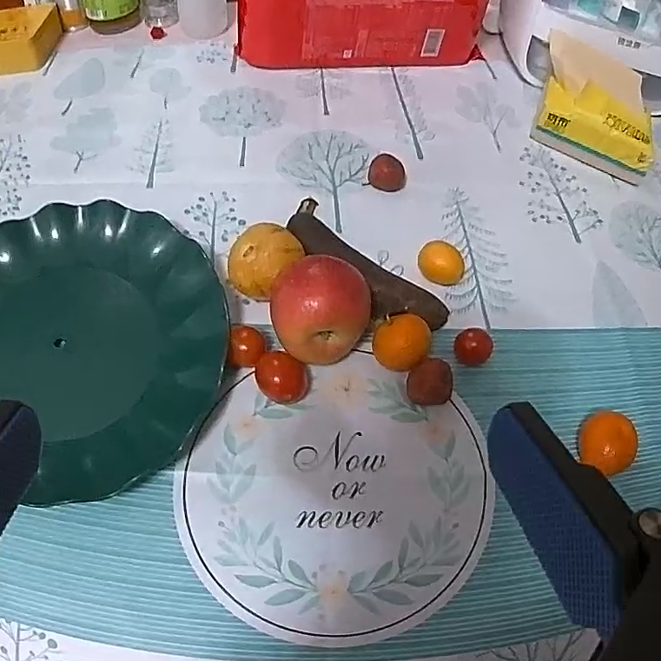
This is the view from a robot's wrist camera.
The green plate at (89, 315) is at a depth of 37.7cm.
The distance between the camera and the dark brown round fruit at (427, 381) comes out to 32.4cm.
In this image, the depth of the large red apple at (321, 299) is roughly 32.1cm.
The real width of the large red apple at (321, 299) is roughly 6.3cm.
